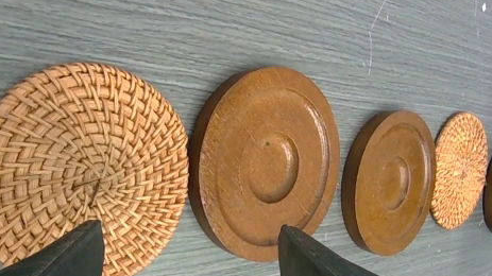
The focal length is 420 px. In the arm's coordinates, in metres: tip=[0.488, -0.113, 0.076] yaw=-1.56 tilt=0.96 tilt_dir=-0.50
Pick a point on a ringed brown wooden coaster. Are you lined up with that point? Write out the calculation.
Ringed brown wooden coaster: pixel (265, 139)
Going straight down, the gripper lands at: (128, 213)
Error right in the picture ≈ 0.079 m
Error up in the picture ≈ 0.035 m
Picture right, in the arm's axes = (cos(yaw), sin(yaw)) = (cos(-1.56), sin(-1.56)) = (0.011, -1.000)
Picture up, in the arm's axes = (-sin(yaw), cos(yaw)) = (1.000, 0.011)
Move = error right · picture right + error up · picture up = 0.079 · (0.011, -1.000) + 0.035 · (1.000, 0.011) = (0.036, -0.079) m
Target = tip + move = (0.488, -0.113) + (0.036, -0.079) = (0.524, -0.192) m
Distance to move = √(0.036² + (-0.079)²) = 0.087 m
Lined up (within 0.02 m)? 0.087 ≥ 0.02, so no
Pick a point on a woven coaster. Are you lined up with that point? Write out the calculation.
Woven coaster: pixel (81, 143)
Going straight down, the gripper lands at: (128, 213)
Error right in the picture ≈ -0.023 m
Error up in the picture ≈ 0.031 m
Picture right, in the arm's axes = (cos(yaw), sin(yaw)) = (cos(-1.56), sin(-1.56)) = (0.011, -1.000)
Picture up, in the arm's axes = (-sin(yaw), cos(yaw)) = (1.000, 0.011)
Move = error right · picture right + error up · picture up = -0.023 · (0.011, -1.000) + 0.031 · (1.000, 0.011) = (0.031, 0.023) m
Target = tip + move = (0.488, -0.113) + (0.031, 0.023) = (0.519, -0.090) m
Distance to move = √(0.031² + 0.023²) = 0.039 m
Lined up (within 0.02 m)? 0.039 ≥ 0.02, so no
